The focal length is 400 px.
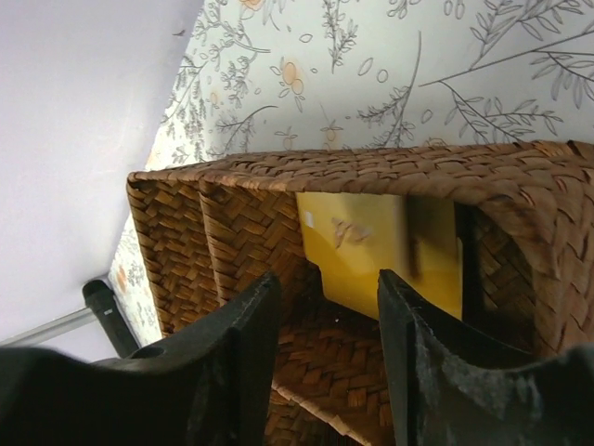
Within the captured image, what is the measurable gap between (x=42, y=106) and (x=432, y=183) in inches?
12.63

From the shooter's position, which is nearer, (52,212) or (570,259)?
(570,259)

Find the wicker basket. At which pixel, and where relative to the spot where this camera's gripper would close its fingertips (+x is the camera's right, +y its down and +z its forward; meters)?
[547, 187], offset (0.049, -0.029, -0.055)

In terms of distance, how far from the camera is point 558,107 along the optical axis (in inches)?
5.29

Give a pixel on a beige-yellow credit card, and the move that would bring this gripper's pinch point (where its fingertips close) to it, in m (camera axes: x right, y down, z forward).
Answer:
(371, 246), offset (0.023, -0.009, 0.036)

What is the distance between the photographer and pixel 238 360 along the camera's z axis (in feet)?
0.282

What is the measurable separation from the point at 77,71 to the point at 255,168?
19.9 cm

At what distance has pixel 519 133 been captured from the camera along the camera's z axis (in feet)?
0.482

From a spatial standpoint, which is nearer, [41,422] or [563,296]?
[41,422]

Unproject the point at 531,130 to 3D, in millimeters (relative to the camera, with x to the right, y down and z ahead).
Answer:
(88, -35, 143)

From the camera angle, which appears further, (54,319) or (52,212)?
(54,319)

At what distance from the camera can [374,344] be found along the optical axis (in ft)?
0.649

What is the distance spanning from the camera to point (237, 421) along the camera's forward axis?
3.31 inches

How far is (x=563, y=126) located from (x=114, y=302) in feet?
2.585

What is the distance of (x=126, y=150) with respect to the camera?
43.0cm

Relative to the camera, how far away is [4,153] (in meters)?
0.345

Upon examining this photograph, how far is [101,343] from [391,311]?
0.998m

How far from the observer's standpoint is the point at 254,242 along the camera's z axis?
209mm

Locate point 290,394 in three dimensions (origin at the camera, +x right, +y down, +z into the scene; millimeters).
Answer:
(-3, 74, 174)
